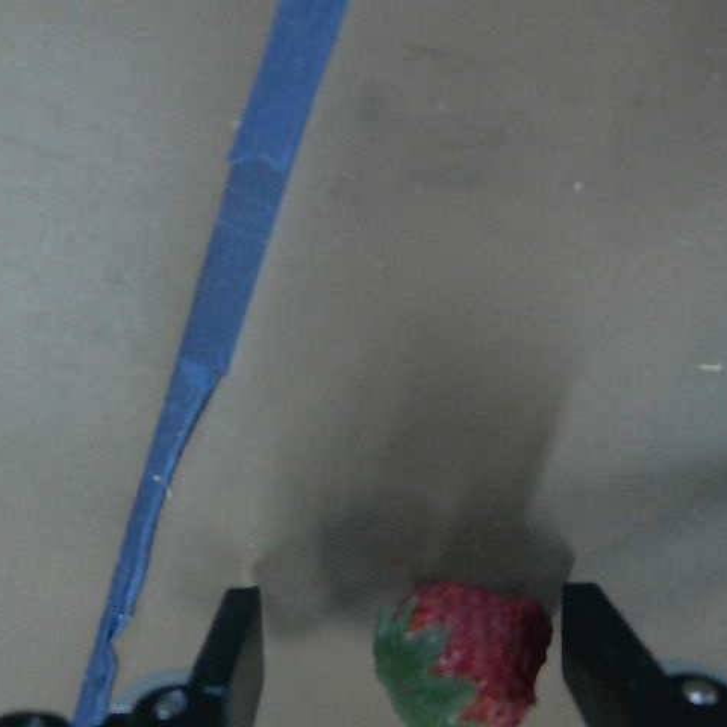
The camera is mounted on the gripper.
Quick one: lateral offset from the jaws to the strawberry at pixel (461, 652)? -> It's 0.8 centimetres right.
